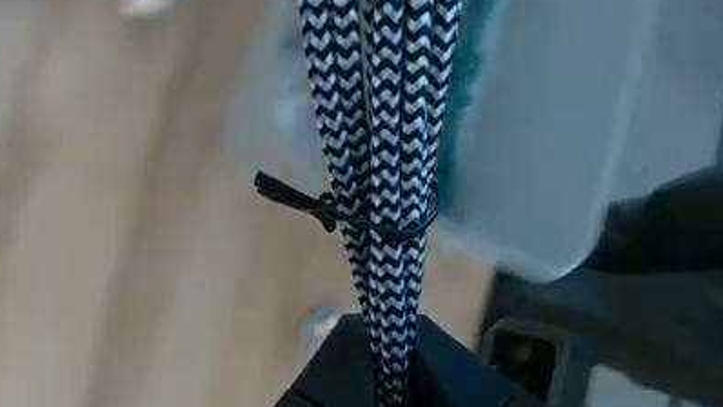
<question>Measure point (362, 0) to point (316, 289), straight line. (Unit: centimeters) Return JSON.</question>
<answer>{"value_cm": 18.9}</answer>
<question>What's the camera's distance to point (316, 289), in centimeters? Return JSON.</question>
<answer>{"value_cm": 25.4}</answer>
<question>What's the z-distance of point (700, 155) from the camera, in centimeters? Return JSON.</question>
<answer>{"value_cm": 186.1}</answer>
<question>Please report the distance between the lens and point (48, 144). (Unit: centimeters) Return JSON.</question>
<answer>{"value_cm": 19.8}</answer>
<question>So how far away from us is point (39, 362) in this picture, in centimeters? Return JSON.</question>
<answer>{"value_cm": 19.4}</answer>
<question>Which is at a greater distance from the camera, point (464, 300) or point (362, 0)? Return JSON.</question>
<answer>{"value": "point (464, 300)"}</answer>
<question>So how far away from us is point (335, 17) in this picture, in centimeters? Return JSON.</question>
<answer>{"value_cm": 7.7}</answer>
<question>Measure how far point (335, 17) and point (48, 144) are from each other. (Unit: centimeters) Return JSON.</question>
<answer>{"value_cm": 16.0}</answer>
